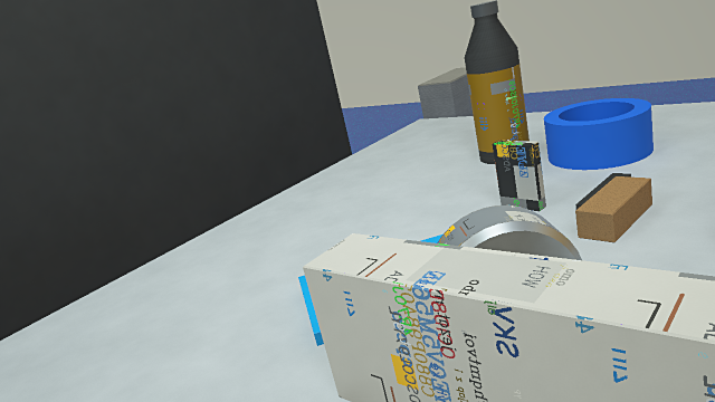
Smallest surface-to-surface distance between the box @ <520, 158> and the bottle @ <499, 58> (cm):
12.5 centimetres
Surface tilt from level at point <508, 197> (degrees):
90°
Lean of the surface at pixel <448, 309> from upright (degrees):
0°
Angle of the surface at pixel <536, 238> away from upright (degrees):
1°
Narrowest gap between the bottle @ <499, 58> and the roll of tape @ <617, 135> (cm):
2.5 centimetres
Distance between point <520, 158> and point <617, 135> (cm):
13.0 centimetres
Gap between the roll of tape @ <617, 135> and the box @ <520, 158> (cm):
9.7 centimetres
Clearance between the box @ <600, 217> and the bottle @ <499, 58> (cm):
17.8 centimetres
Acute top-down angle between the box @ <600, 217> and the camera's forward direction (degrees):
49°
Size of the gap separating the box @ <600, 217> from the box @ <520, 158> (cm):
5.4 centimetres
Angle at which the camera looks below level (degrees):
19°
